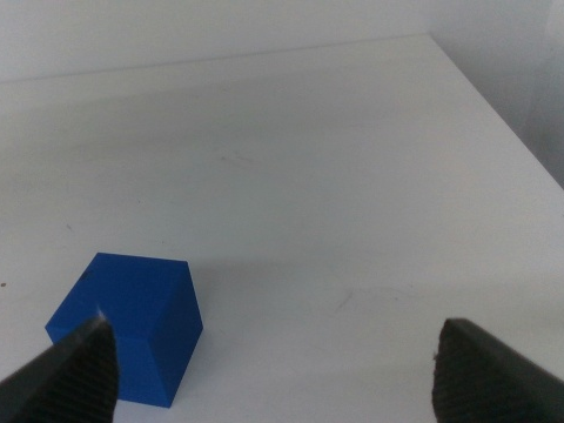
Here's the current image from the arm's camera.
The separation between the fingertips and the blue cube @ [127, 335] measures 11.9cm.
